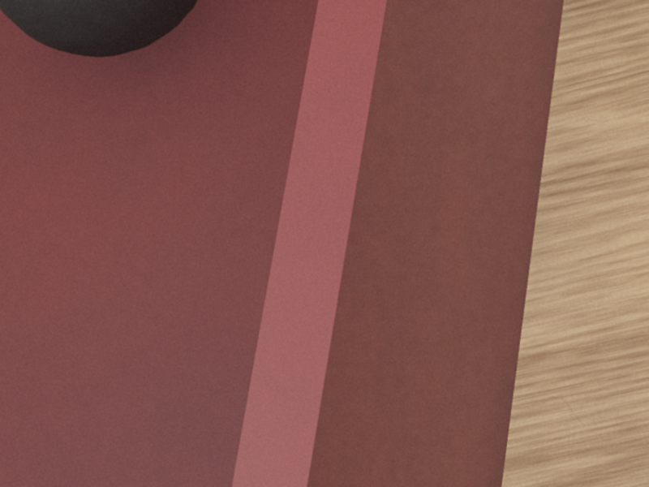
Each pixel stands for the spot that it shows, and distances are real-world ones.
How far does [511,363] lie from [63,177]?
0.472 ft

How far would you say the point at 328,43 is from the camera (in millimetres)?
320

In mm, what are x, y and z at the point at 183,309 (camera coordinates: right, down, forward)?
(-38, 18, 494)

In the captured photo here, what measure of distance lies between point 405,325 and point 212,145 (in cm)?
17.4

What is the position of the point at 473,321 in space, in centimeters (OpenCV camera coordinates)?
(3.4, 1.8, 41.1)

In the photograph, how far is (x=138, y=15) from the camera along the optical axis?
1.600 feet

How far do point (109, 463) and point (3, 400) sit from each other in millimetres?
37

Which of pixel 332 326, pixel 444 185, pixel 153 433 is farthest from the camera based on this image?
pixel 153 433

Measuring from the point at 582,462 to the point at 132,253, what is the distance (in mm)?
138

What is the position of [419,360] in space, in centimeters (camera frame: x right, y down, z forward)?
(1.9, 2.3, 36.2)

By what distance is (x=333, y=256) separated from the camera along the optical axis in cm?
30.5

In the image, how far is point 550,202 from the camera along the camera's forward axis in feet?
1.584

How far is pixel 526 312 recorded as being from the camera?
18.63 inches

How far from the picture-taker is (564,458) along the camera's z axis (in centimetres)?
45.7

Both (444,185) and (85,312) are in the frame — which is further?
(85,312)

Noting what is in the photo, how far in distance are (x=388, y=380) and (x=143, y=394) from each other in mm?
162

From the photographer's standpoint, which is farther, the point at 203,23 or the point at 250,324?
the point at 203,23

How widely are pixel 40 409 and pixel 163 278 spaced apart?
49 mm

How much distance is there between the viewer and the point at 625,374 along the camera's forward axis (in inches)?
18.14

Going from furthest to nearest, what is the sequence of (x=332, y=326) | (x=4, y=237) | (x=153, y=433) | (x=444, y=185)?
(x=4, y=237), (x=153, y=433), (x=444, y=185), (x=332, y=326)

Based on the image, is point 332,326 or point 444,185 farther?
point 444,185

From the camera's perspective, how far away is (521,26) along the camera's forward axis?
0.445 metres

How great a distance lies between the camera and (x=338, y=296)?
302 mm
